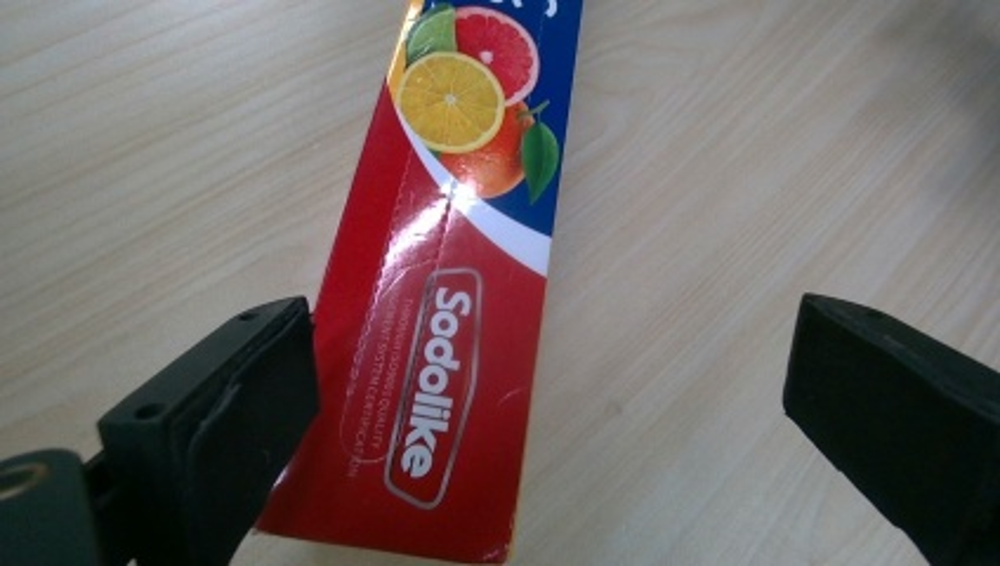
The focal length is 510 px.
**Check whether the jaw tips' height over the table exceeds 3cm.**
Yes

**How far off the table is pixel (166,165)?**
~0.0cm

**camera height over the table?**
~16.5cm

